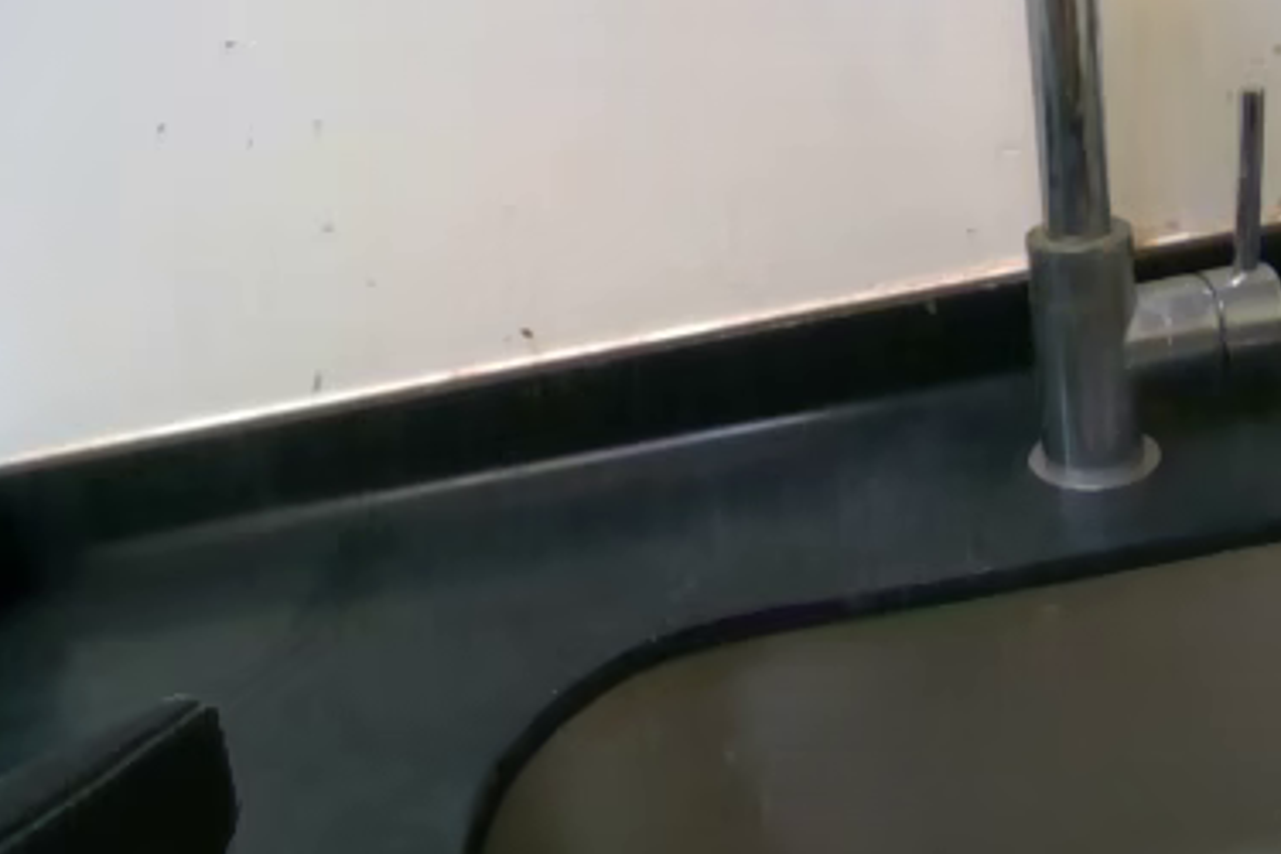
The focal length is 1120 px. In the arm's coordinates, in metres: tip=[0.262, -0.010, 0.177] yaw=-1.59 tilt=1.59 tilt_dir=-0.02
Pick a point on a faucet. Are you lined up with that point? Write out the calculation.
Faucet: at (1057, 111)
Going straight down, the gripper lands: below the image
Error right in the image ≈ 0.084 m
Error up in the image ≈ 0.304 m
Image right, in the arm's axes = (cos(yaw), sin(yaw)) = (cos(-1.59), sin(-1.59)) = (-0.019, -1.000)
Image up, in the arm's axes = (-sin(yaw), cos(yaw)) = (1.000, -0.019)
Move = error right · image right + error up · image up = 0.084 · (-0.019, -1.000) + 0.304 · (1.000, -0.019) = (0.302, -0.090) m
New position = tip + move = (0.262, -0.010) + (0.302, -0.090) = (0.564, -0.100) m
Distance to move = √(0.302² + (-0.090)²) = 0.315 m
Lined up (within 0.02 m)? 0.315 ≥ 0.02, so no
